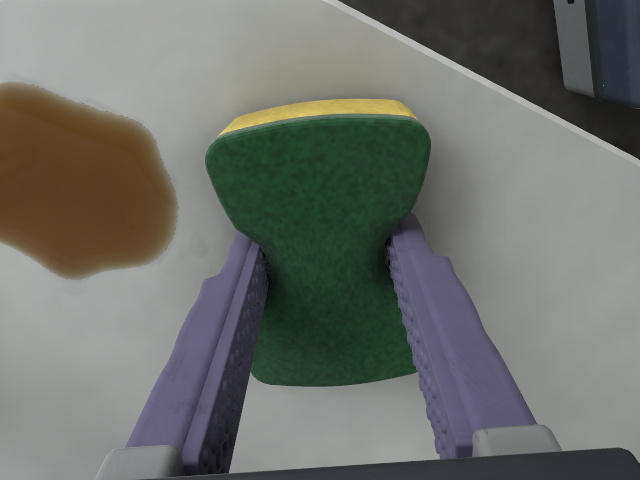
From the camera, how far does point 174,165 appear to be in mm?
164

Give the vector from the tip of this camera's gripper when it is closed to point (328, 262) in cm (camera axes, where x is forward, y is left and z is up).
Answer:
(-2.5, 0.0, -0.8)

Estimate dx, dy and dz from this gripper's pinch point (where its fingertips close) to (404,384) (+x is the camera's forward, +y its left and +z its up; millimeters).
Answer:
(41, -36, -67)

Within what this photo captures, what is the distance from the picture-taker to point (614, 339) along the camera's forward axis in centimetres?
19.7

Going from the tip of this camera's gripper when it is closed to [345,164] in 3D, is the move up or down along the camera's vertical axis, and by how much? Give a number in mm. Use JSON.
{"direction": "up", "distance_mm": 21}

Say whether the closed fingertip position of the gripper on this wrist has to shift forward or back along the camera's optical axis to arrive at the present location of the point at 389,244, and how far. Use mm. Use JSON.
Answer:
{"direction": "back", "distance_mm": 20}

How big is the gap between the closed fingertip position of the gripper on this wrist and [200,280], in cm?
5.7

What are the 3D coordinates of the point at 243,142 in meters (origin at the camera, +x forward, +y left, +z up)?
(0.128, 0.022, 0.028)

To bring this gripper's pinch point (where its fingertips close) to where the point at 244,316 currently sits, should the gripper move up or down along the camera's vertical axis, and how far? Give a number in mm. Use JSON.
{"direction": "down", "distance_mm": 20}

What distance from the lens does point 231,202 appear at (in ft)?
0.449

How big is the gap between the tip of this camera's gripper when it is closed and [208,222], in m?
0.046

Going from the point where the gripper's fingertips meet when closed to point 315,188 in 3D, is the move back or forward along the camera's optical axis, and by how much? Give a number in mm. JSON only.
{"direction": "back", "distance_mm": 35}

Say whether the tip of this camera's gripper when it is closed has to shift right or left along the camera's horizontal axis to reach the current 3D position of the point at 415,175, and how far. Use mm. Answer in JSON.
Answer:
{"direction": "right", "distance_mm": 25}

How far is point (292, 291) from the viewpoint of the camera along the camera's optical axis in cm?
14.9

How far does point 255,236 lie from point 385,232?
4.1 centimetres

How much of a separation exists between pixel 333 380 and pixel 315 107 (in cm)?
9.5

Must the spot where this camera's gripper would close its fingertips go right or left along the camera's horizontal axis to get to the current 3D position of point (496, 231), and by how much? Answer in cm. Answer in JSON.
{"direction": "right", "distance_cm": 6.5}

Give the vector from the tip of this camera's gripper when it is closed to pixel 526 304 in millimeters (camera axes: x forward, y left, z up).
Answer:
(21, -84, -28)

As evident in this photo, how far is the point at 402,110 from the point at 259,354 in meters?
0.096

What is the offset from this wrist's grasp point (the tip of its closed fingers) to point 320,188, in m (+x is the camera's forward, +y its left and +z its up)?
(-0.035, 0.002, 0.014)
